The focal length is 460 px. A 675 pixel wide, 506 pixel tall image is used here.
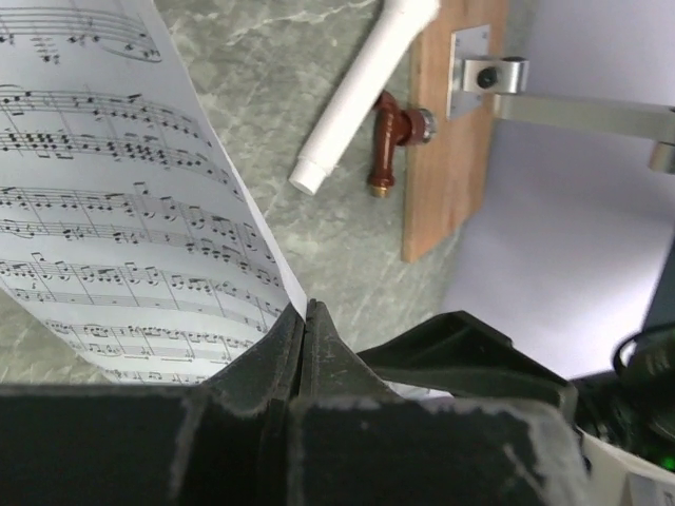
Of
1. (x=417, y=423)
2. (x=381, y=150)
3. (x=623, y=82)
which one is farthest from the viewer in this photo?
(x=623, y=82)

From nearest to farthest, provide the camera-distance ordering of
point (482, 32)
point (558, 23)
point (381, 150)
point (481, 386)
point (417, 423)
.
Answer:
1. point (417, 423)
2. point (481, 386)
3. point (381, 150)
4. point (482, 32)
5. point (558, 23)

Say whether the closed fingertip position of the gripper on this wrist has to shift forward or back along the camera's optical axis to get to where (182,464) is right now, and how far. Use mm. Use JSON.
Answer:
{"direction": "back", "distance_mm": 117}

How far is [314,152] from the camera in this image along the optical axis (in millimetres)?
375

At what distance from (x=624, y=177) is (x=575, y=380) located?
511 millimetres

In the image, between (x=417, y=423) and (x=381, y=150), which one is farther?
(x=381, y=150)

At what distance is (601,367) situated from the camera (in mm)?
686

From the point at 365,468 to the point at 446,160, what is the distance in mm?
592

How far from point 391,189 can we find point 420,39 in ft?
0.52

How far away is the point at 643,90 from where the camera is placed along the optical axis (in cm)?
67.7

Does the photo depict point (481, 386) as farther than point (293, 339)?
Yes

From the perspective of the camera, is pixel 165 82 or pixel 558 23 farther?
pixel 558 23

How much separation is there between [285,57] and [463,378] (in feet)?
0.86

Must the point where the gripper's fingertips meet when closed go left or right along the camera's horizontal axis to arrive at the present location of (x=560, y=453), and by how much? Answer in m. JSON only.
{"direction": "right", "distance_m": 0.025}

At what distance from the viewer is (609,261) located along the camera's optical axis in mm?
688

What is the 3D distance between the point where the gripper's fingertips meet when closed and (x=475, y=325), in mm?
161

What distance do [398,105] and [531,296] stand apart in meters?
0.45

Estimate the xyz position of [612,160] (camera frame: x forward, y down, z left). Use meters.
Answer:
(0.690, -0.139, -0.413)

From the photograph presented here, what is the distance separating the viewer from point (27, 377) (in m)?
0.26

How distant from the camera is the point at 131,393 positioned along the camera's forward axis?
33 mm

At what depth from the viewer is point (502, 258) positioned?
77.6 centimetres

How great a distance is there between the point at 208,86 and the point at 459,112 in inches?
14.43

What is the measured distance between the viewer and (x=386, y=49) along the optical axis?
1.279ft

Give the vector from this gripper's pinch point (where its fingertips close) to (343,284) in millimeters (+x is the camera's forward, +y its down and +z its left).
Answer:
(357, 16, -15)

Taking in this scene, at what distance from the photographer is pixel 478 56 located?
0.56 meters

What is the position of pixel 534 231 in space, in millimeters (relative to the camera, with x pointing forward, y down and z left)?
(752, -35, -322)

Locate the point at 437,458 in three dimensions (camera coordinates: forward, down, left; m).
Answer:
(0.031, 0.014, -0.007)
